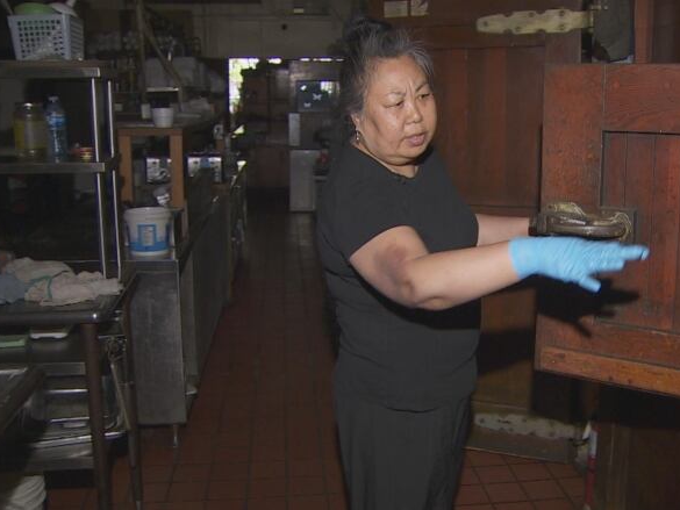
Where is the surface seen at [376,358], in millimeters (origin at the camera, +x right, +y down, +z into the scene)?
(88, 251, 1914)

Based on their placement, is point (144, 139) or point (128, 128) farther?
point (144, 139)

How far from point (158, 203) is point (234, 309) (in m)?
1.93

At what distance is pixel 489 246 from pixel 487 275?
0.19 ft

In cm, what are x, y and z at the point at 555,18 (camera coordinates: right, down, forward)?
(81, -89, 294)

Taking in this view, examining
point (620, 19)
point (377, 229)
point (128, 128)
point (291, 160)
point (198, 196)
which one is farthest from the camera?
point (291, 160)

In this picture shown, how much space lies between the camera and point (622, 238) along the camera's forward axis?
5.30ft

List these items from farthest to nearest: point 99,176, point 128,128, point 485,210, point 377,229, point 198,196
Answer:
point 198,196, point 128,128, point 485,210, point 99,176, point 377,229

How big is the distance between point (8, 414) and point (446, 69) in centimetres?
223

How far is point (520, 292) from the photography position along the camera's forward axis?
10.8 ft

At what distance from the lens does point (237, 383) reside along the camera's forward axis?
4422mm

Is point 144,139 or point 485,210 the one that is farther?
point 144,139

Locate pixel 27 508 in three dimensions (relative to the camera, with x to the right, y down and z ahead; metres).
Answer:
(-1.02, 0.83, 2.64)

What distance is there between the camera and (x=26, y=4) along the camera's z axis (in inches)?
118

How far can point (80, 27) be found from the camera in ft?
9.96

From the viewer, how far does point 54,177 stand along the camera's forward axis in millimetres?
4851

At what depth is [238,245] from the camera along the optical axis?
273 inches

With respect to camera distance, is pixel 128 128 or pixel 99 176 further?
pixel 128 128

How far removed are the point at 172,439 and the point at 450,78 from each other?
2034 millimetres

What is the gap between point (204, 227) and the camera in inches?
179

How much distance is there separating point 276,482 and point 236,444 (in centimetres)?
43

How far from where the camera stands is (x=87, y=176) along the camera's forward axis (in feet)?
17.5

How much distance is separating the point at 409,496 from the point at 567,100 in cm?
103
